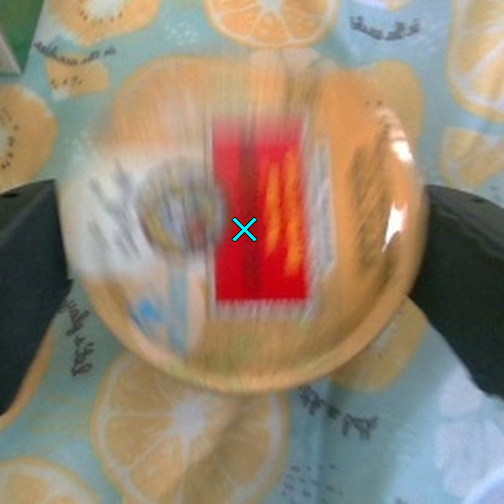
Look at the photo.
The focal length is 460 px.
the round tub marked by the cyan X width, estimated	0.061 meters
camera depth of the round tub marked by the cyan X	0.076 meters
